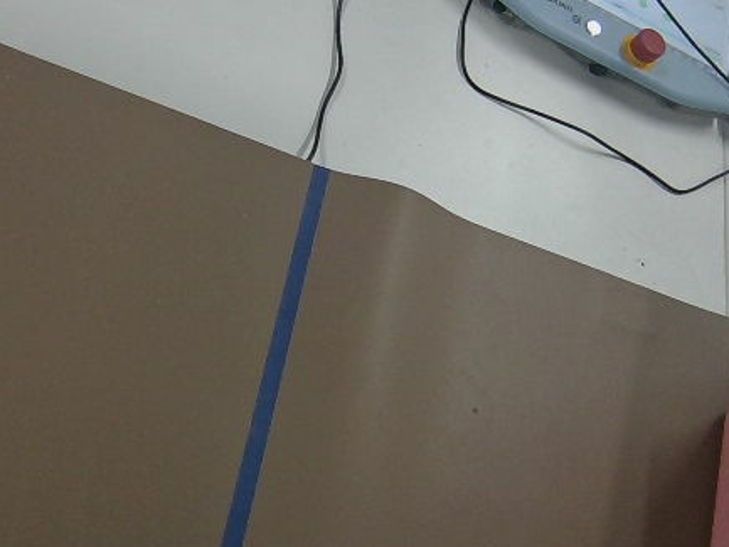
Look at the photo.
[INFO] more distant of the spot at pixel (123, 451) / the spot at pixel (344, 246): the spot at pixel (344, 246)
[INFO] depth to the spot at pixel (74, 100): 418 mm
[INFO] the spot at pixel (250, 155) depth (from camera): 449 mm
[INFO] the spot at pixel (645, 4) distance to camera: 747 mm
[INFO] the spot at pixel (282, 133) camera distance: 590 mm
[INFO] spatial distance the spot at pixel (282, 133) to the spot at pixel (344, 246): 172 mm
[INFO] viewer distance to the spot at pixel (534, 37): 722 mm
